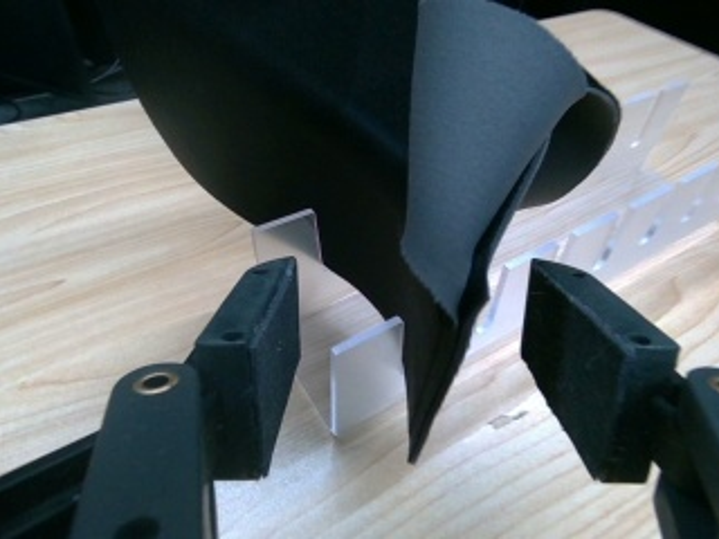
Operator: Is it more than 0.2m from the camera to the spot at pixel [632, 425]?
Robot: no
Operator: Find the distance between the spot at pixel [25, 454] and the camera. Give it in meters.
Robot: 0.219m
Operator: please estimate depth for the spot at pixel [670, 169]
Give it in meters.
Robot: 0.433m
